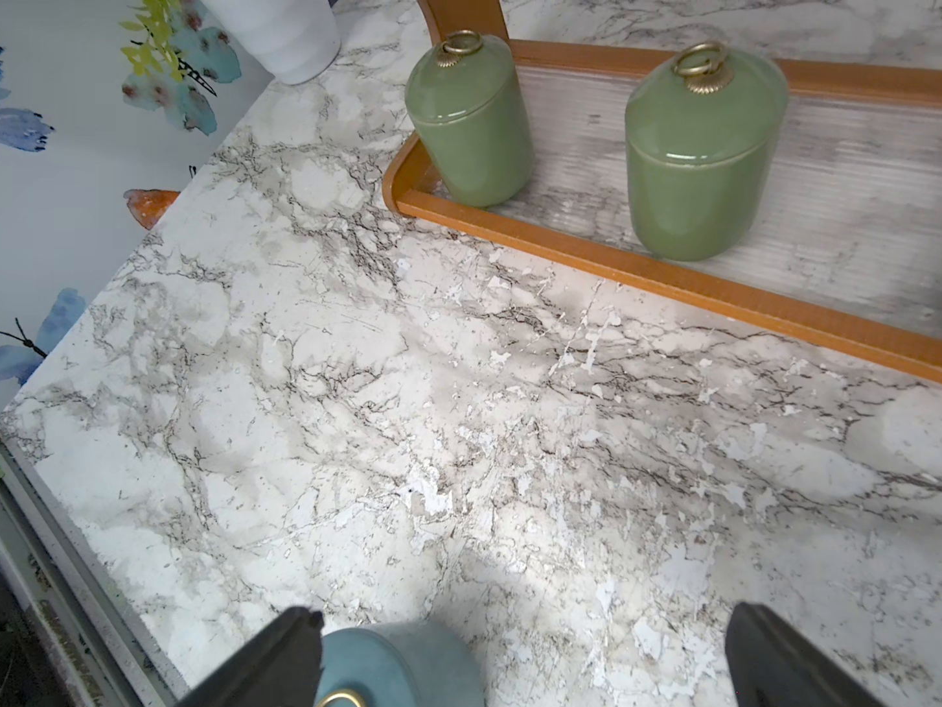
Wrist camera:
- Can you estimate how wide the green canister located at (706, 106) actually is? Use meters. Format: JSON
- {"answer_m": 0.071}
